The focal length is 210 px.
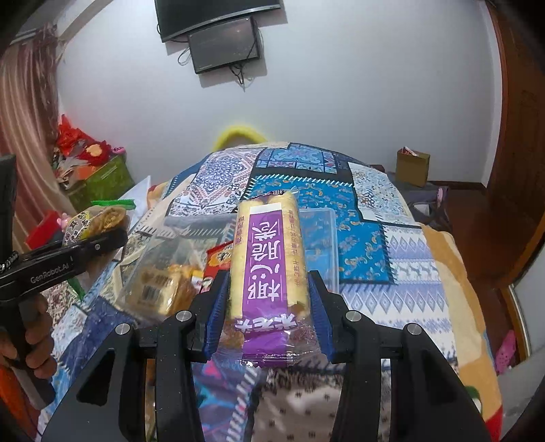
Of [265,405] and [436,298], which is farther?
[436,298]

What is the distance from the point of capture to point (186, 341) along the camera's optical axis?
0.209 feet

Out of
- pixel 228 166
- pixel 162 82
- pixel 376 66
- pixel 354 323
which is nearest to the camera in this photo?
pixel 354 323

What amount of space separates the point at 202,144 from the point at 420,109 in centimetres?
151.8

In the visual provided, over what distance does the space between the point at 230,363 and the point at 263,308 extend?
0.155 meters

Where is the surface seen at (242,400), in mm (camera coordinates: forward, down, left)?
(155, 174, 24)

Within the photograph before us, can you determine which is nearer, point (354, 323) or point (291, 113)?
point (354, 323)

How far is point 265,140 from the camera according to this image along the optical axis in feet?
4.172

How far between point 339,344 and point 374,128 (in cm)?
141.2

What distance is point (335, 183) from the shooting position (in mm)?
429

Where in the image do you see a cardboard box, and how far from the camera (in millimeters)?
[411,168], 950 millimeters

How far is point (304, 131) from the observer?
1212mm

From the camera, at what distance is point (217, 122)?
4.015 ft

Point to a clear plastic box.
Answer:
[320, 245]

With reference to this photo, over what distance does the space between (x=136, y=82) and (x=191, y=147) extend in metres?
0.692

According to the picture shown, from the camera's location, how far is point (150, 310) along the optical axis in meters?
0.193

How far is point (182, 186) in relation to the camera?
52.1 cm

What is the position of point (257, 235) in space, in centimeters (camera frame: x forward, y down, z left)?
(12.6, 0.6, 0.6)

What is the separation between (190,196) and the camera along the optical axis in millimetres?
459

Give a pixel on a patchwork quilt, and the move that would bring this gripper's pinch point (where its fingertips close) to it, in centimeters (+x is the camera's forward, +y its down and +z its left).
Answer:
[391,237], offset (16.2, -1.7, -19.7)
